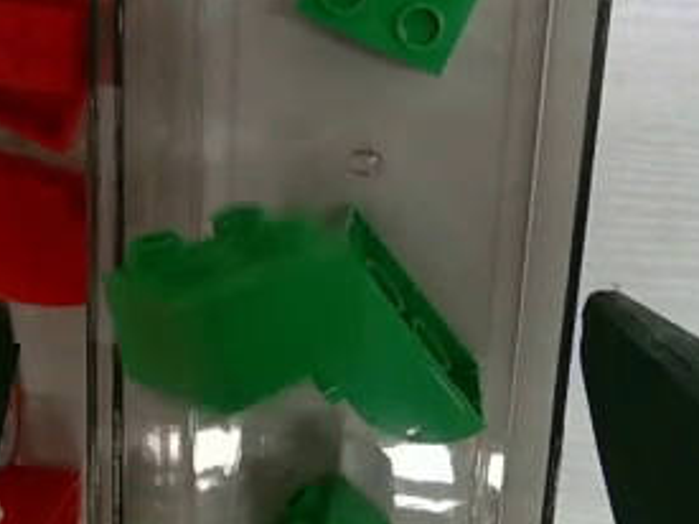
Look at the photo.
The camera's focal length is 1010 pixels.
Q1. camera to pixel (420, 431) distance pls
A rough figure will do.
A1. 20 centimetres

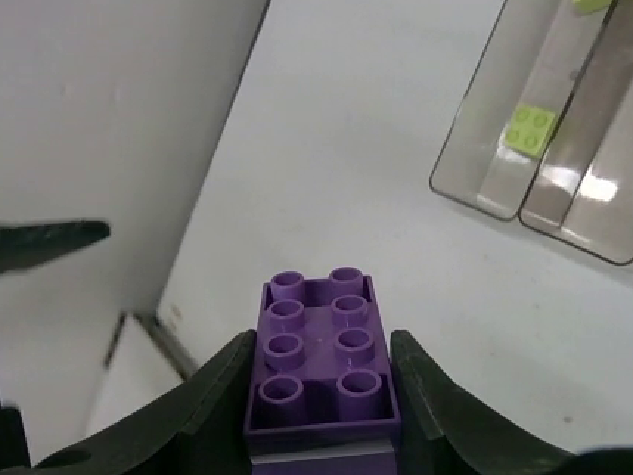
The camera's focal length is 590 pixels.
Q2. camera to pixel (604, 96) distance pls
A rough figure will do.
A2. 39 centimetres

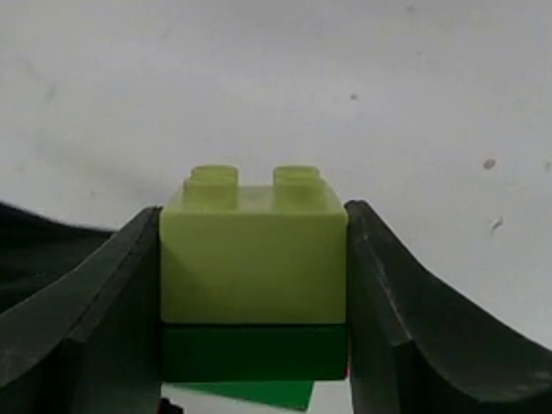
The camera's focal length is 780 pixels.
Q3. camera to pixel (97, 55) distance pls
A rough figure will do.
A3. 43 centimetres

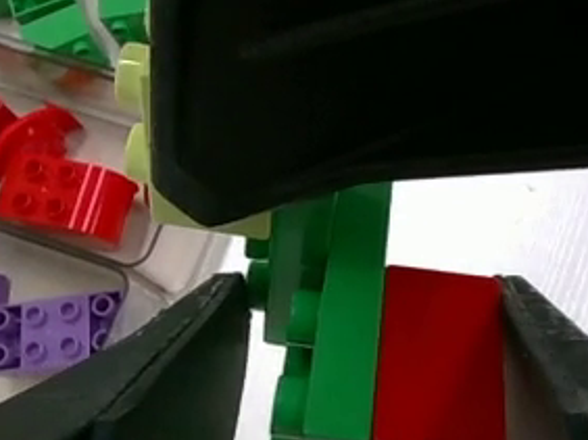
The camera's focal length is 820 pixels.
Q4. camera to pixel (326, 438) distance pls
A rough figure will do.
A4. 11 centimetres

